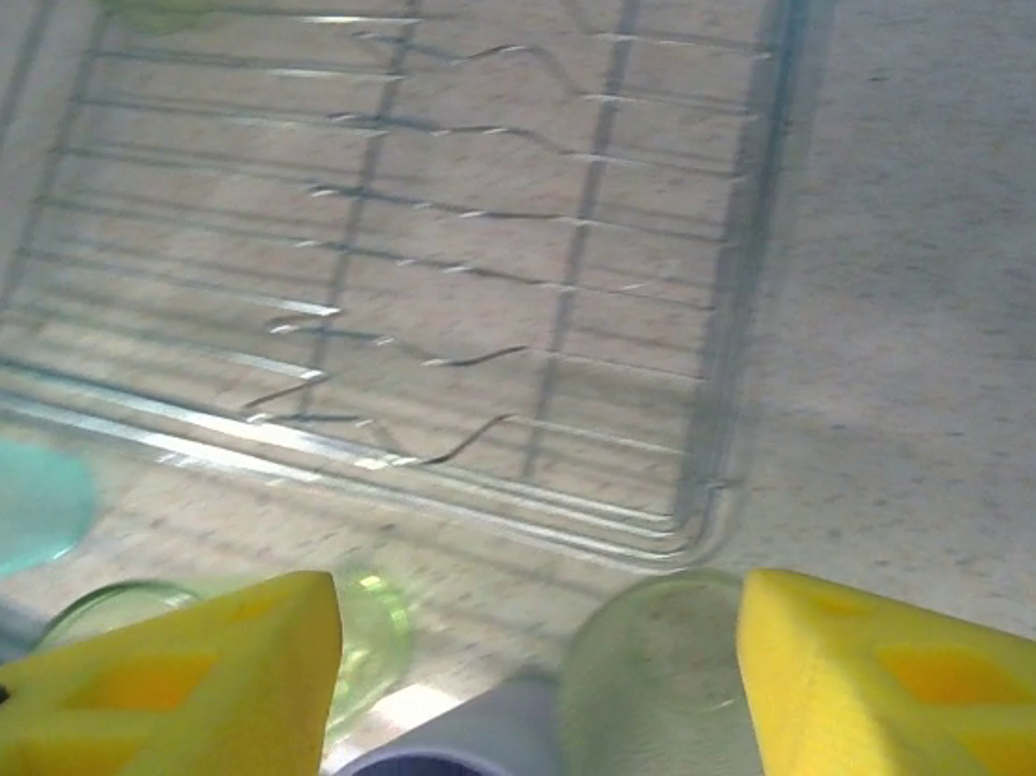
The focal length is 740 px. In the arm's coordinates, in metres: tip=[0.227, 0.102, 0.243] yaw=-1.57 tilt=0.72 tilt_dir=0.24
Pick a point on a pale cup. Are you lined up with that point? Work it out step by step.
Pale cup: pixel (664, 685)
Spot straight below the gripper: (645, 538)
Offset right in the image ≈ 0.011 m
Offset up in the image ≈ -0.035 m
Image right, in the arm's axes = (cos(yaw), sin(yaw)) = (cos(-1.57), sin(-1.57)) = (0.001, -1.000)
Image up, in the arm's axes = (-sin(yaw), cos(yaw)) = (1.000, 0.001)
Move = offset right × image right + offset up × image up = 0.011 × (0.001, -1.000) + (-0.035) × (1.000, 0.001) = (-0.035, -0.011) m
Goal = tip + move = (0.227, 0.102) + (-0.035, -0.011) = (0.192, 0.091) m
Distance to move = √((-0.035)² + (-0.011)²) = 0.037 m
Lined up (within 0.02 m)? 0.037 ≥ 0.02, so no
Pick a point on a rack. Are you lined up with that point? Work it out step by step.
Rack: pixel (733, 275)
Spot straight below the gripper: (645, 538)
Offset right in the image ≈ 0.045 m
Offset up in the image ≈ 0.114 m
Image right, in the arm's axes = (cos(yaw), sin(yaw)) = (cos(-1.57), sin(-1.57)) = (0.001, -1.000)
Image up, in the arm's axes = (-sin(yaw), cos(yaw)) = (1.000, 0.001)
Move = offset right × image right + offset up × image up = 0.045 × (0.001, -1.000) + 0.114 × (1.000, 0.001) = (0.114, -0.045) m
Goal = tip + move = (0.227, 0.102) + (0.114, -0.045) = (0.341, 0.057) m
Distance to move = √(0.114² + (-0.045)²) = 0.123 m
Lined up (within 0.02 m)? 0.123 ≥ 0.02, so no
